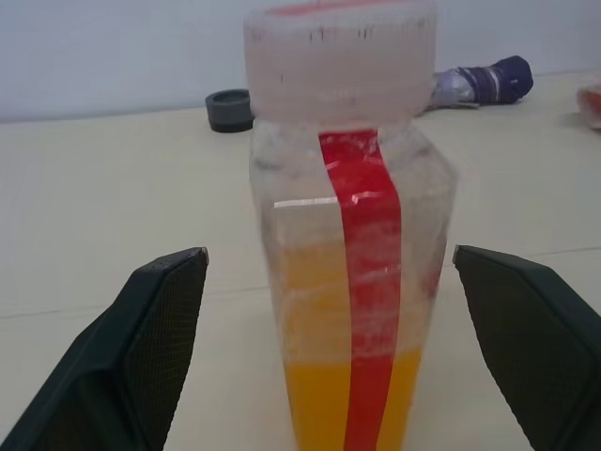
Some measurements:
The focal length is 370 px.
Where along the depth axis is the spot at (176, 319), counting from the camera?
0.076 meters.
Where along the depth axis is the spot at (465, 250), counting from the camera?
0.099 meters.
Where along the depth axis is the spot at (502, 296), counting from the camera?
0.080 meters.
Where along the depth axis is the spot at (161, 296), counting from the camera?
0.070 meters.
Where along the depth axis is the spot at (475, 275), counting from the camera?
0.093 meters.
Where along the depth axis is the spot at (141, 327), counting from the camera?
0.062 meters.
